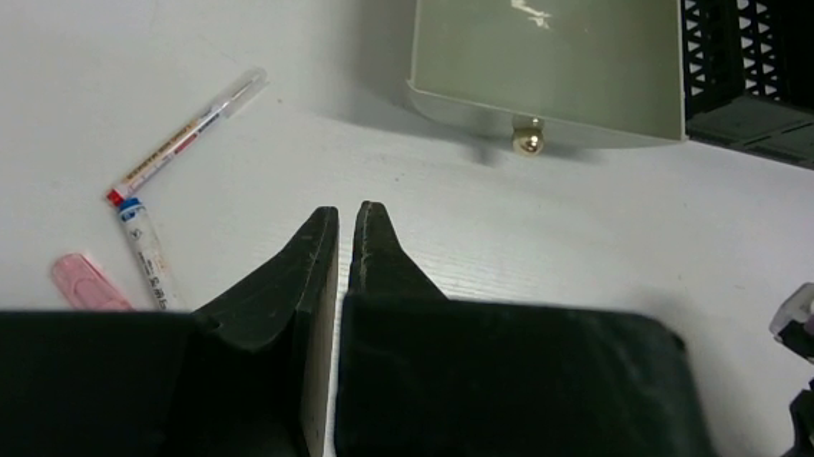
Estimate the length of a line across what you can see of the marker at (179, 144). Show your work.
Actual size ≈ 13.4 cm
Endpoints: (112, 202), (264, 72)
Apparent size = √((264 - 112)² + (202 - 72)²) = 200 px
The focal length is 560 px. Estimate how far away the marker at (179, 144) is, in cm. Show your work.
Distance from the camera = focal length · actual size / apparent size = 560 · 13.4 / 200 = 37.5 cm
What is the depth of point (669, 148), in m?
0.49
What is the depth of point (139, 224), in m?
0.34
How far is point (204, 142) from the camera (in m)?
0.38
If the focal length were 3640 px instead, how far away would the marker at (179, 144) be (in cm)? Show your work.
Distance from the camera = focal length · actual size / apparent size = 3640 · 13.4 / 200 = 243.9 cm
